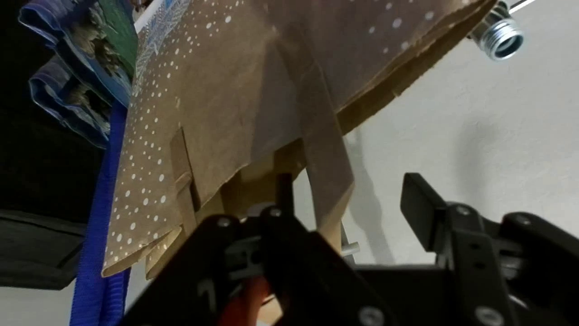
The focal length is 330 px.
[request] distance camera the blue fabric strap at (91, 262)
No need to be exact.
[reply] Around 34 cm.
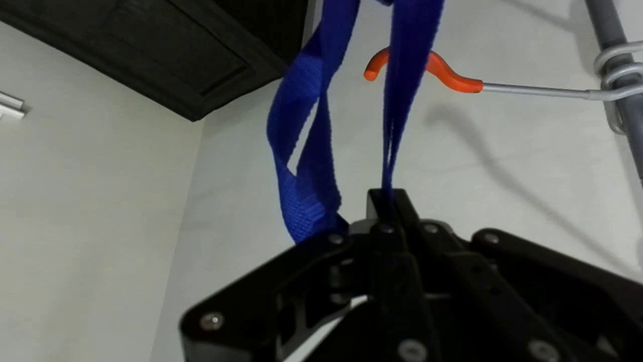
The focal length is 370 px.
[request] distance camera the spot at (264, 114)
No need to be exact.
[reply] Around 122 cm.
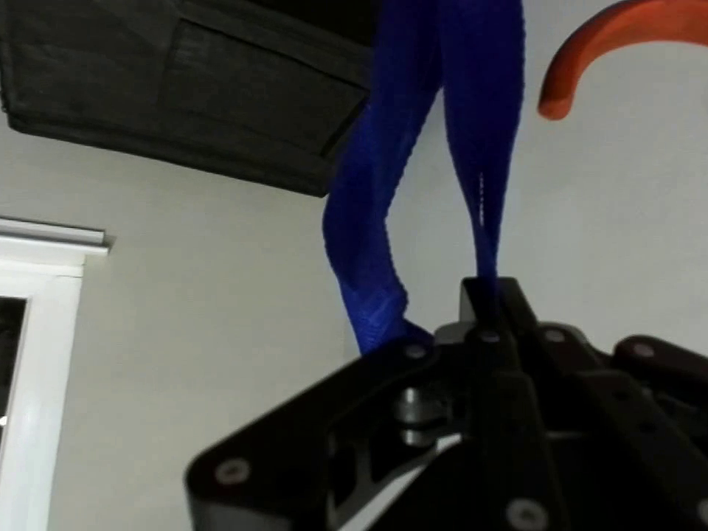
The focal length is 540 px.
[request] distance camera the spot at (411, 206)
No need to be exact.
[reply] Around 112 cm.
